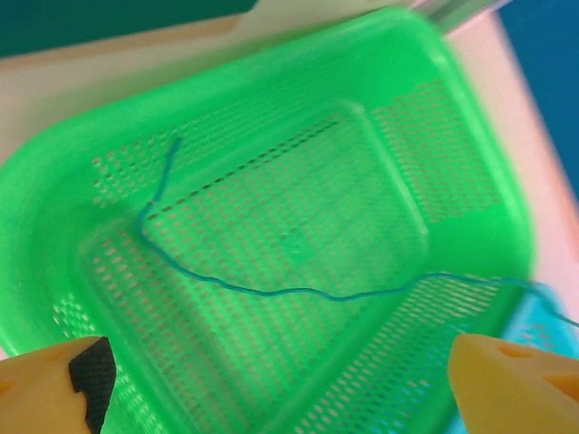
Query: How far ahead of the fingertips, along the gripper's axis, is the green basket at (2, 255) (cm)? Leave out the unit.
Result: 4.7
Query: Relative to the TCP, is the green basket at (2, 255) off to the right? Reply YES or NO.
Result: NO
